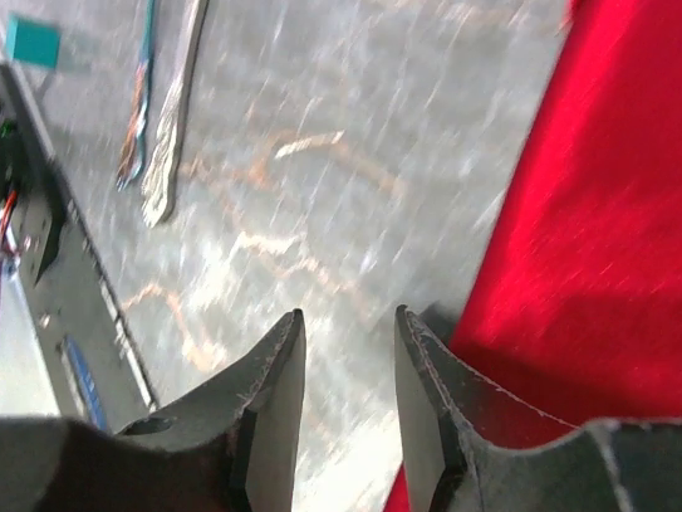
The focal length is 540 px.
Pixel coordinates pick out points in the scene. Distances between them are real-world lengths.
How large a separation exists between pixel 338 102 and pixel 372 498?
4.87 inches

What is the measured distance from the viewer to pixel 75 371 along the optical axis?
1.118ft

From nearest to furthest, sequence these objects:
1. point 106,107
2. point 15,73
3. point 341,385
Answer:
1. point 341,385
2. point 106,107
3. point 15,73

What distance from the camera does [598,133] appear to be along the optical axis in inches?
4.42

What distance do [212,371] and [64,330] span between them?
0.587ft

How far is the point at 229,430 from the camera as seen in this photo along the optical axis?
0.07 meters

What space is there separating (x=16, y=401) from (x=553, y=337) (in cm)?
46.2

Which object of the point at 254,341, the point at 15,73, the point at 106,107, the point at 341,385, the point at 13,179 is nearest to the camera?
the point at 341,385

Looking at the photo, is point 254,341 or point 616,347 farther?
point 254,341

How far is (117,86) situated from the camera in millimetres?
299

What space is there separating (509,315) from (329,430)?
80mm

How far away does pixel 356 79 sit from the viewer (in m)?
0.17

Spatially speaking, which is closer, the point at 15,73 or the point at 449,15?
the point at 449,15

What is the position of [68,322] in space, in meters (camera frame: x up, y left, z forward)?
(-0.043, 0.176, 0.355)

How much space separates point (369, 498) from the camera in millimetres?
166

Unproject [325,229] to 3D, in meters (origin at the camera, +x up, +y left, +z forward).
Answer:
(0.009, 0.005, 0.178)

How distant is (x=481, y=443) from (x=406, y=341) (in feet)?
0.21

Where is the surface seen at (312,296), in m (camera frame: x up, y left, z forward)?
(-0.014, 0.010, 0.184)

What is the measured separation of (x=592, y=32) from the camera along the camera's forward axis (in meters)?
0.11

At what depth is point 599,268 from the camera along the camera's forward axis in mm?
115

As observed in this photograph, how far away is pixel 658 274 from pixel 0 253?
485 millimetres

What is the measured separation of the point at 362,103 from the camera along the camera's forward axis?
0.17m

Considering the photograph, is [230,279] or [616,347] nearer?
[616,347]
